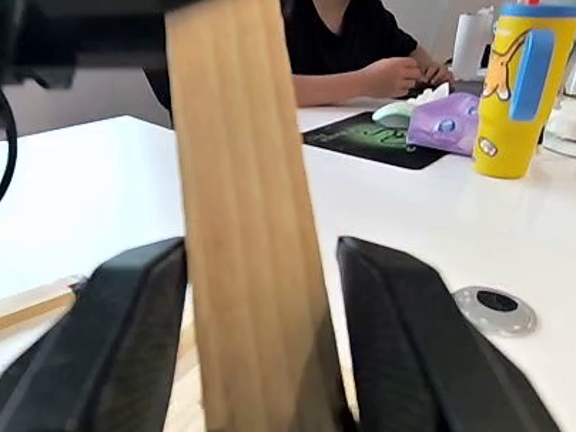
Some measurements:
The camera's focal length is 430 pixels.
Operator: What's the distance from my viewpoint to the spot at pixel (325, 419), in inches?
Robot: Looks like 3.2 inches.
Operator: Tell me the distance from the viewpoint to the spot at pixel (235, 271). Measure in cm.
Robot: 8.8 centimetres, roughly.
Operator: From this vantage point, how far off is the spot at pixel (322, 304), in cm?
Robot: The camera is 8.9 centimetres from the spot at pixel (322, 304).
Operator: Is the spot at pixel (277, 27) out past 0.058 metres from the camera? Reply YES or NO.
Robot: YES
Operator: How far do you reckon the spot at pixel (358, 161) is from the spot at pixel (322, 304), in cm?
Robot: Approximately 57.1 centimetres.
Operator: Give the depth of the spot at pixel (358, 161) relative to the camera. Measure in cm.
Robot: Close to 64.4 centimetres.
